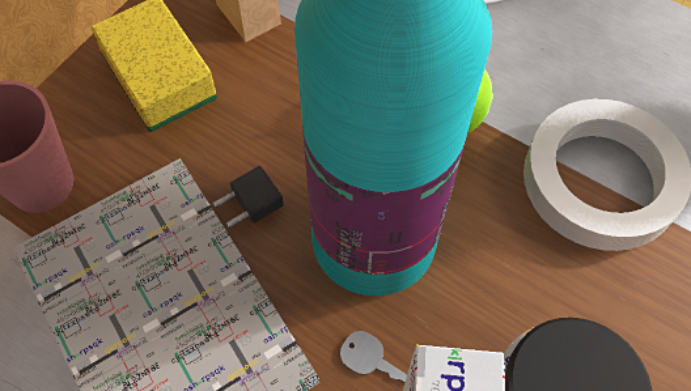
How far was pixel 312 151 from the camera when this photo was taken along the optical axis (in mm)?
398

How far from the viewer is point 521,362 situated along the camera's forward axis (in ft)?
1.259

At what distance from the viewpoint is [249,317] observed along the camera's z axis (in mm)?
510

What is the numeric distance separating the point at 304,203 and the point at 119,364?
167 millimetres

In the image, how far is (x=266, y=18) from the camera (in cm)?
61.9

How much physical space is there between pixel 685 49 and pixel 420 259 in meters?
0.306

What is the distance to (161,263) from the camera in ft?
1.727

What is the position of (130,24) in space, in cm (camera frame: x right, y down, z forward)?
(-16.8, -13.4, 59.0)

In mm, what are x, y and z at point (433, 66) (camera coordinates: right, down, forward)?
(36, -53, 313)

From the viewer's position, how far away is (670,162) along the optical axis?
1.801 ft

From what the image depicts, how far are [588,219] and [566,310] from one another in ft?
0.209

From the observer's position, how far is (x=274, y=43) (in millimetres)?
626

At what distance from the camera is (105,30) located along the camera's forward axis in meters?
0.587

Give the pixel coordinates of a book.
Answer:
(162, 323)

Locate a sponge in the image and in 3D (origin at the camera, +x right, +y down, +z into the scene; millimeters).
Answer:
(155, 63), at (-144, -100, 573)
